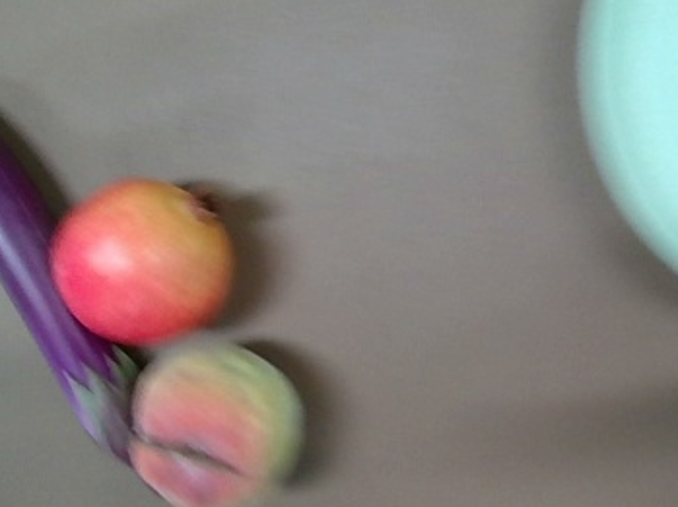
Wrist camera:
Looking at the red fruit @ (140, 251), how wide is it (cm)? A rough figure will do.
8 cm

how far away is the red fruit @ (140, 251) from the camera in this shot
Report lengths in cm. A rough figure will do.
33 cm

